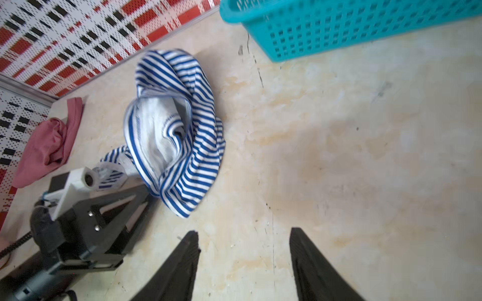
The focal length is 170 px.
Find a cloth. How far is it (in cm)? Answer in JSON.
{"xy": [173, 149], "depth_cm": 22.0}
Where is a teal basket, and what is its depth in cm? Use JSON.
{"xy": [295, 28], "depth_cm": 20.9}
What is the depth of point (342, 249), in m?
0.17
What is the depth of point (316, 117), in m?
0.23
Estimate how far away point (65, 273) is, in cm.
17.5
